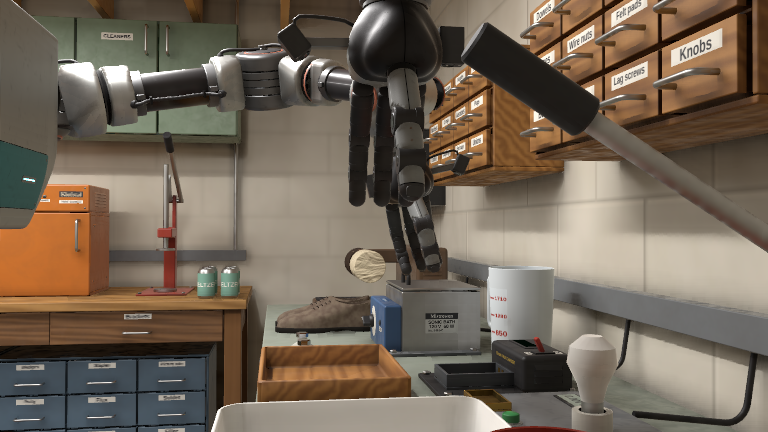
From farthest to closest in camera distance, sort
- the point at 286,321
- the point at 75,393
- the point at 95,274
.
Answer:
1. the point at 95,274
2. the point at 75,393
3. the point at 286,321

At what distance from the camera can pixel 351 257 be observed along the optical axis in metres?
2.388

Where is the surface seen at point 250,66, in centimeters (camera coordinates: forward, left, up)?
(118.9, 22.3, 24.9)

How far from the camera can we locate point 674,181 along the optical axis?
1.588 ft

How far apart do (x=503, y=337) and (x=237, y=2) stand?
251.7 cm

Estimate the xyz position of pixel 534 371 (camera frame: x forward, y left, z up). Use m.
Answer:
(1.192, -0.252, -0.260)

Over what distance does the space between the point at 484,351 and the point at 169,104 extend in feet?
2.937

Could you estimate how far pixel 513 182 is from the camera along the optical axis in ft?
6.571

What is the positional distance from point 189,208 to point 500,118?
6.999 ft

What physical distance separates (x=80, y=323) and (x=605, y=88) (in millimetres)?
2264

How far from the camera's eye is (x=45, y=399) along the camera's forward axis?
8.924ft

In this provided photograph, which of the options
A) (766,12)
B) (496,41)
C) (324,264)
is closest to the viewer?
(496,41)

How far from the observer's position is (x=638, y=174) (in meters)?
1.311

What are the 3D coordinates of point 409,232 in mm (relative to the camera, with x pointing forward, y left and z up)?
(1032, -37, -24)

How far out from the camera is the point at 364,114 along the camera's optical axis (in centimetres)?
62.0

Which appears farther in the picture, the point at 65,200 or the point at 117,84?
the point at 65,200

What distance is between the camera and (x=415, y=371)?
1.409m

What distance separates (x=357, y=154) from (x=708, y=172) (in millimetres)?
696

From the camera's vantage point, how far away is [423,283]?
171.7cm

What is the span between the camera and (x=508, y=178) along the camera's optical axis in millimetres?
1891

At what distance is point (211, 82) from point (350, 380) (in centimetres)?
53.2

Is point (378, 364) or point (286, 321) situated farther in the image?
point (286, 321)

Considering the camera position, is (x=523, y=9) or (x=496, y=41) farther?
(x=523, y=9)
